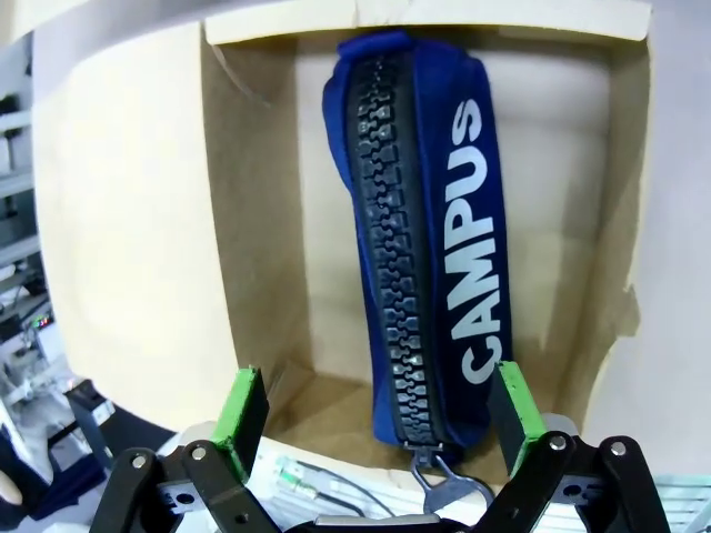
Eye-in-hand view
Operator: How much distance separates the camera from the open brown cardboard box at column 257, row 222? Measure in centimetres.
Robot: 21.5 centimetres
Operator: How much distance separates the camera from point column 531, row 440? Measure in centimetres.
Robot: 9.4 centimetres
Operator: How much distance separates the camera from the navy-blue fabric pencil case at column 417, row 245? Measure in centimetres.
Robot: 14.4 centimetres
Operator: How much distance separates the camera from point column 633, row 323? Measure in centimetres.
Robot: 13.8 centimetres
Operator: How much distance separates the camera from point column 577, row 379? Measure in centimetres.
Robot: 18.9 centimetres
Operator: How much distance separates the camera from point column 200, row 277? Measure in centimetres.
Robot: 19.7 centimetres
